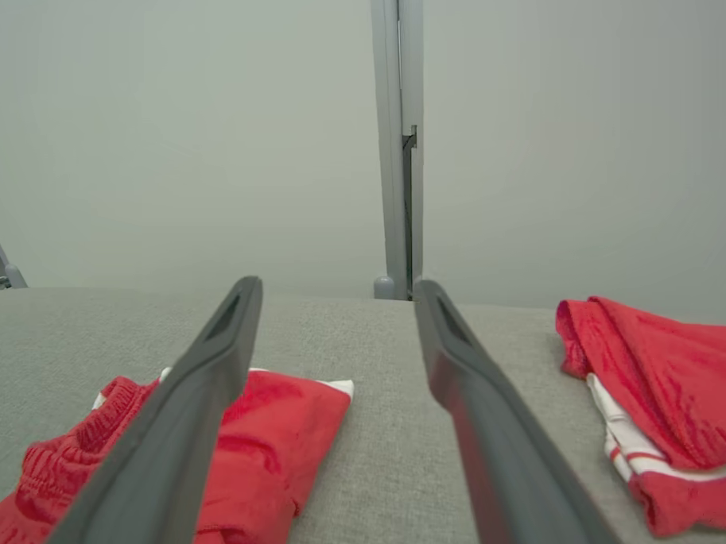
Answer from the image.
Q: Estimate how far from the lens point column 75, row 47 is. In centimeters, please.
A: The depth is 65.3cm.
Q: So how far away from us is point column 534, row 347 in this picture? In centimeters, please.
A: It's 33.5cm away.
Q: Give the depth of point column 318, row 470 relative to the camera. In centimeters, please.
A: Approximately 23.2cm.
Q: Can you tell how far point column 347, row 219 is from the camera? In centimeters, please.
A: Around 69.1cm.
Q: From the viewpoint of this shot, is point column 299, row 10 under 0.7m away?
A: Yes.
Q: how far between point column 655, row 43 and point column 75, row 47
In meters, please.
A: About 0.900m apart.
